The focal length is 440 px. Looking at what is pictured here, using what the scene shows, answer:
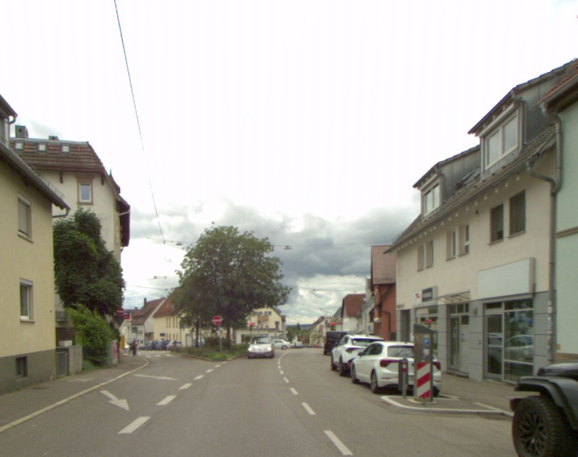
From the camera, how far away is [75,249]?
24.2 metres

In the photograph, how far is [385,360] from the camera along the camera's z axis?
11.8m

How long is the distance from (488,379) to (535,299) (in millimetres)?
3641

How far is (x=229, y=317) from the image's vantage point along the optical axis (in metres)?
35.2

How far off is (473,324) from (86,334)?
18.1 m

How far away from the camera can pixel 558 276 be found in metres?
12.0

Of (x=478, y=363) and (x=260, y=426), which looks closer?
(x=260, y=426)

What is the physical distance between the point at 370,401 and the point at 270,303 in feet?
80.2

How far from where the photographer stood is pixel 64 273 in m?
23.9

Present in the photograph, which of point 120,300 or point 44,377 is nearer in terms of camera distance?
point 44,377

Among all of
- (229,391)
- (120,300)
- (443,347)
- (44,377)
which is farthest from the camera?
(120,300)

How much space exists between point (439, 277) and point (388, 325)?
648 inches

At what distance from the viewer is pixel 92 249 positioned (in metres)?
24.8

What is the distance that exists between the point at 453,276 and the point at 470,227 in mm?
2143

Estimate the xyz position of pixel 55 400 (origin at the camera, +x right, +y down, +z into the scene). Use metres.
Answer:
(-6.65, 4.71, 11.13)

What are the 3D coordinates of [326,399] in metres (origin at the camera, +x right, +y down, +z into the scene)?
(1.00, 4.51, 11.49)

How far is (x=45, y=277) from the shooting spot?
15821mm

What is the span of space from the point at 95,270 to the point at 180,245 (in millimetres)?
13415

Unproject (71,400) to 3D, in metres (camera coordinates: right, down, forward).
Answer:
(-6.22, 4.73, 11.20)

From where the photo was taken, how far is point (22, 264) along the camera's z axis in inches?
544

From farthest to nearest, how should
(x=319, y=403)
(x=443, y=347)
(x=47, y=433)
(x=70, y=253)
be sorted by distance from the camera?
1. (x=70, y=253)
2. (x=443, y=347)
3. (x=319, y=403)
4. (x=47, y=433)

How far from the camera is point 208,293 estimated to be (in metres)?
35.9

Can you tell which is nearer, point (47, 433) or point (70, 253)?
point (47, 433)
